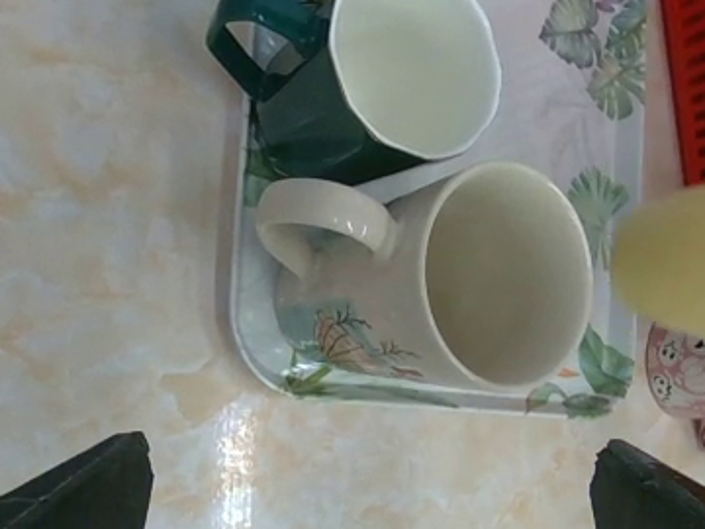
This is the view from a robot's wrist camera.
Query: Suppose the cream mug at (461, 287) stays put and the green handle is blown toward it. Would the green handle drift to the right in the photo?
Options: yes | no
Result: yes
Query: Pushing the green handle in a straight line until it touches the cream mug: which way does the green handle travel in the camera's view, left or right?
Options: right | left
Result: right
